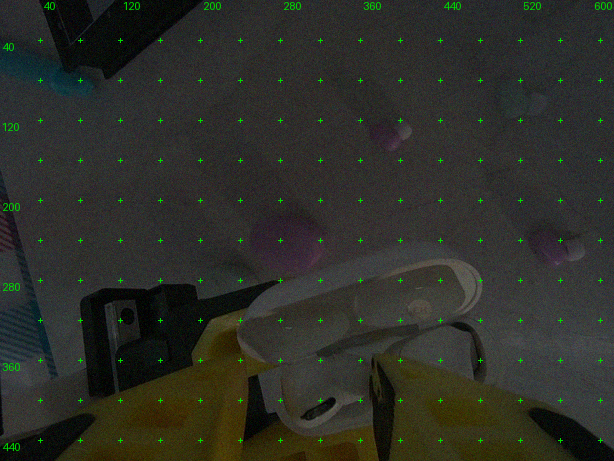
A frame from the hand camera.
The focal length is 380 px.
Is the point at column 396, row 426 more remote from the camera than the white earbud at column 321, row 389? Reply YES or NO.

NO

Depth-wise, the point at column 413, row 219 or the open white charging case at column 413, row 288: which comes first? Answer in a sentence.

That's the open white charging case at column 413, row 288.

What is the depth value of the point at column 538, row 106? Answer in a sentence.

The point at column 538, row 106 sits about 20.7 centimetres away.

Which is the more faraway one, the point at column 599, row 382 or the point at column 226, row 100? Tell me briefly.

The point at column 226, row 100, I'd say.

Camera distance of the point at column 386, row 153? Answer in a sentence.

The camera is 26.1 centimetres from the point at column 386, row 153.

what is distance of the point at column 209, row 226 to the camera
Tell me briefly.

Approximately 35.5 centimetres.

